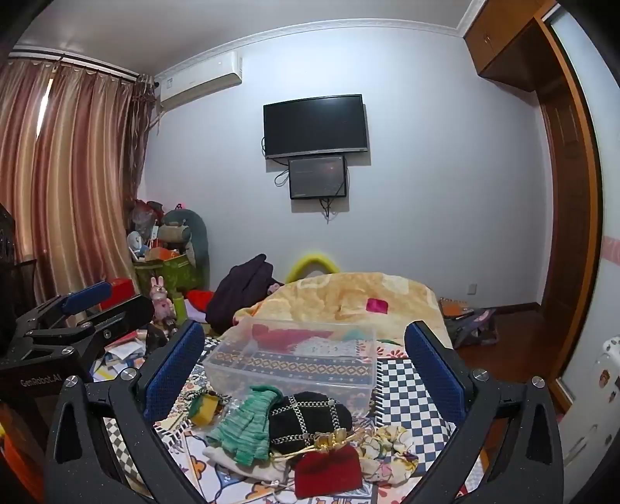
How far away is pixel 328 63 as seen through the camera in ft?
4.613

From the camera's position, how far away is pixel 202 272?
192.8 cm

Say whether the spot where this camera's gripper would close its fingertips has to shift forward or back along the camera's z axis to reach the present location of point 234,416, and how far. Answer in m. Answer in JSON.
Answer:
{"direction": "forward", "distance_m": 0.114}

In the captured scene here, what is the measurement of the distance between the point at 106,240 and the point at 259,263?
1.344 metres

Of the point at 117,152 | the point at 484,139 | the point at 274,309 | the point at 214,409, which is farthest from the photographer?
the point at 117,152

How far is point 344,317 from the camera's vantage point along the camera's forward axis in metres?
0.819

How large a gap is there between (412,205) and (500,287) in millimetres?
1099

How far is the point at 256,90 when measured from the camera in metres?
1.569

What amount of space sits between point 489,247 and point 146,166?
319.6 cm

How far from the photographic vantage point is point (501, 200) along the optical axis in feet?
4.459

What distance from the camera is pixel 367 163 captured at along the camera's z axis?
1.549m

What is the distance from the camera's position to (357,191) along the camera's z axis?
5.284 ft

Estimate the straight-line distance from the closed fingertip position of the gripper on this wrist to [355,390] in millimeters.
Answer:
204

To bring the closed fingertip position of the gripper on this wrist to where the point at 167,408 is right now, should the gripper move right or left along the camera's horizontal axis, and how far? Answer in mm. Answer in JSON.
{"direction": "left", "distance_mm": 55}

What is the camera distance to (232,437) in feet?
0.706

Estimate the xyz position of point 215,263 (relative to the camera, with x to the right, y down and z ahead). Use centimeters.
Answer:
(-75.1, 5.3, 197.0)

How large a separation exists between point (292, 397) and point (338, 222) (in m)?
1.498

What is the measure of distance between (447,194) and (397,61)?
1127 millimetres

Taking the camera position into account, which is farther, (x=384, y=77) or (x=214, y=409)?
(x=384, y=77)

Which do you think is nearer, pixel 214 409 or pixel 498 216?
pixel 214 409

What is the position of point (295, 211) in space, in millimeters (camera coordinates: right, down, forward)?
(-52, -337, 1736)

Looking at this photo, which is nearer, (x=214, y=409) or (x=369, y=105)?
(x=214, y=409)

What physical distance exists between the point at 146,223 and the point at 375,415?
2179 millimetres

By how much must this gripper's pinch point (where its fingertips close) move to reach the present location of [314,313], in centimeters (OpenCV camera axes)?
(4.4, 17.8, 76.3)

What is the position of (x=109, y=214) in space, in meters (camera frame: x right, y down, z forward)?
(-1.536, -0.342, 1.425)

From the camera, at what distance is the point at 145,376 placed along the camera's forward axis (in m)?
0.068

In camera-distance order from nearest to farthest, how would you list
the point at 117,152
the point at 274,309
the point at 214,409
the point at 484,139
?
1. the point at 214,409
2. the point at 274,309
3. the point at 484,139
4. the point at 117,152
